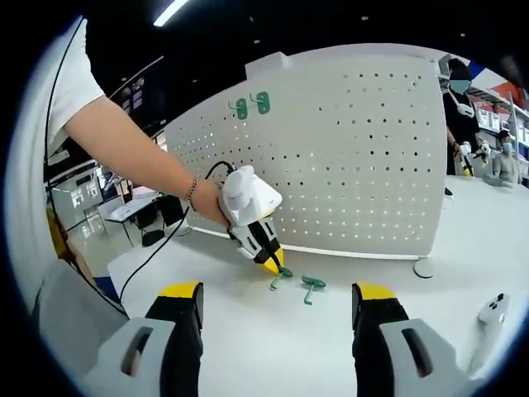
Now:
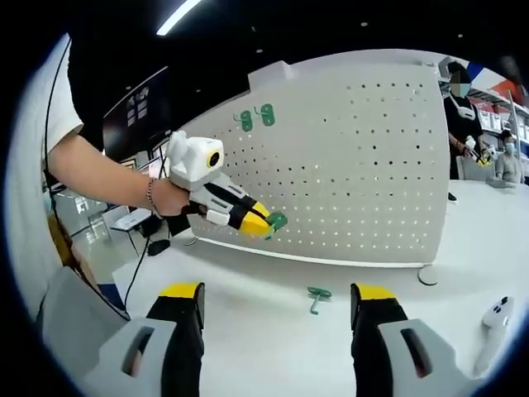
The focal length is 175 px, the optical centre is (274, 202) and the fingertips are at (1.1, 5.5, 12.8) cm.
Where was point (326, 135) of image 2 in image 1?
[322, 123]
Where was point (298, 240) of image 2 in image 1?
[292, 229]
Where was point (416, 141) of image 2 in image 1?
[413, 132]
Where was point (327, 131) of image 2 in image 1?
[323, 119]
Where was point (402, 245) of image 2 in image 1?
[397, 236]
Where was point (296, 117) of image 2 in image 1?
[291, 105]
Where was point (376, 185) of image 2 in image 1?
[372, 175]
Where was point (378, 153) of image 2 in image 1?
[374, 143]
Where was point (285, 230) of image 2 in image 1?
[279, 219]
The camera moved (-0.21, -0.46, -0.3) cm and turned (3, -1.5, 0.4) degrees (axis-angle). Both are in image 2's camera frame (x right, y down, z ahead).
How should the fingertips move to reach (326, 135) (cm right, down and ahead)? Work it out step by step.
In image 1: (322, 123)
Lens distortion: small
Corrected for the turn = (322, 123) rotated by (-3, 1.5, -0.4) degrees = (325, 133)
Disparity in y = 133 - 135 = -2 px, too small to triangulate
Depth ≈ 26.7 cm
Right of the camera ≈ 8.8 cm
Down from the camera ≈ -11.3 cm
From the fingertips = (right, down, depth) - fingertips = (8.8, -11.3, 26.7) - (1.1, 5.5, 12.8) = (7.7, -16.8, 13.9) cm
Between the fingers? no
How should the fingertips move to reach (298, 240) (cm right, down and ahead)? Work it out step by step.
In image 1: (292, 229)
Lens distortion: small
Corrected for the turn = (292, 229) rotated by (-3, 1.5, -0.4) degrees = (297, 238)
Disparity in y = 238 - 240 = -2 px, too small to triangulate
Depth ≈ 36.8 cm
Right of the camera ≈ 5.3 cm
Down from the camera ≈ 8.0 cm
From the fingertips = (right, down, depth) - fingertips = (5.3, 8.0, 36.8) - (1.1, 5.5, 12.8) = (4.2, 2.5, 24.0) cm
Between the fingers? no
